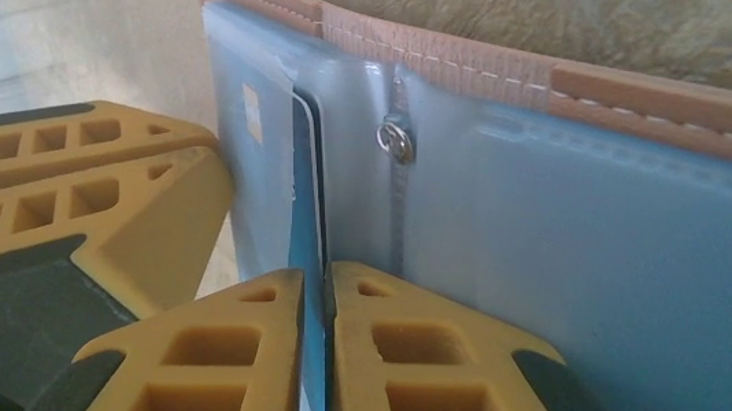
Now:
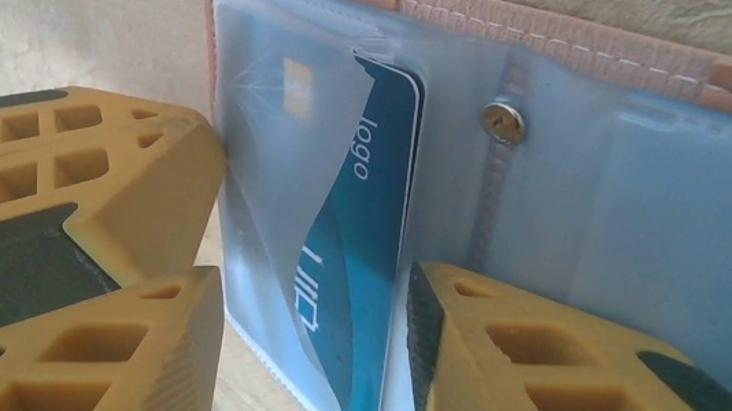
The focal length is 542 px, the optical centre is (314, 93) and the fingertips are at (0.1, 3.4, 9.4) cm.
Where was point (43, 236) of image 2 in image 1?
[53, 266]
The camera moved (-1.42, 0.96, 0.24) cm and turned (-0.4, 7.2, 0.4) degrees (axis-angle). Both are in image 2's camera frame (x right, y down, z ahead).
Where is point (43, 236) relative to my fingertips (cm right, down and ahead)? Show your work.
Same point in image 1: (53, 266)
Lens distortion: small
Corrected for the turn = (53, 266) rotated by (0.4, -7.2, -0.4) degrees = (-35, 276)
Shift in x = -35 - 43 = -78 px
Pixels from centre = -35 - 314 = -349 px
Depth = (focal length × move right - pixels from centre × move ahead) / shift = (542 × (-1.42) - (-349) × 0.24) / (-78) = (-769.64 - (-83.76)) / (-78) = -685.88 / (-78) = 8.8 cm
Right of the camera = (x - centre x) × depth / focal length = (43 - 314) × 8.8 / 542 = -4.4 cm
Down from the camera = (y - centre y) × depth / focal length = (236 - 93) × 8.8 / 542 = 2.3 cm
Offset = (right, down, depth) - fingertips = (-4.4, 2.3, 8.8) - (0.1, 3.4, 9.4) = (-4.5, -1.1, -0.6) cm
Between the fingers? maybe
